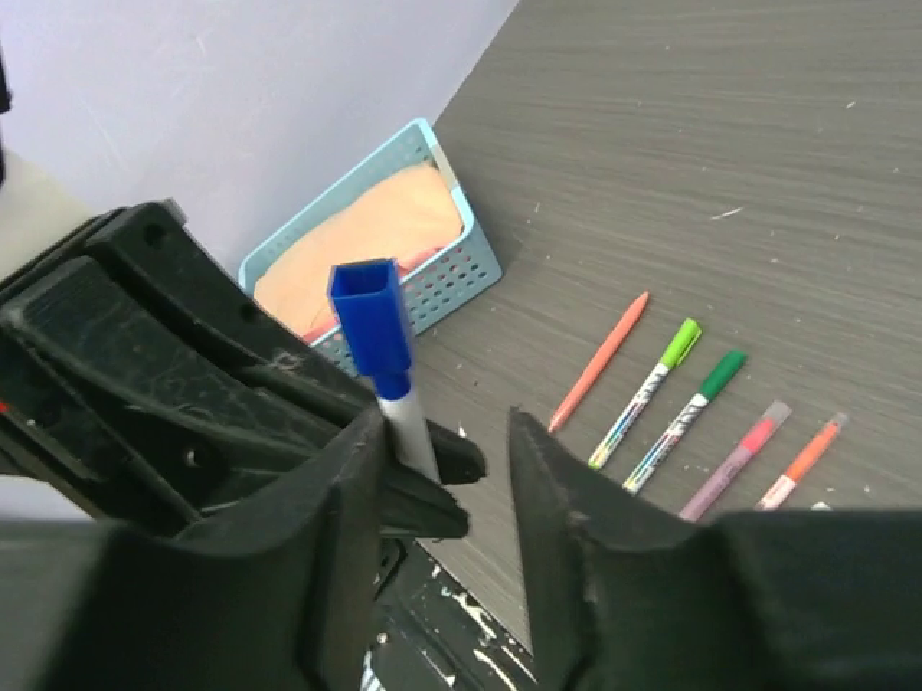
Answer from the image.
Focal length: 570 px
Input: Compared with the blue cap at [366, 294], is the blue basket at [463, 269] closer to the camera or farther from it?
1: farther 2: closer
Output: 1
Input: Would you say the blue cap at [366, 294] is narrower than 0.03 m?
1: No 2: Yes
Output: 2
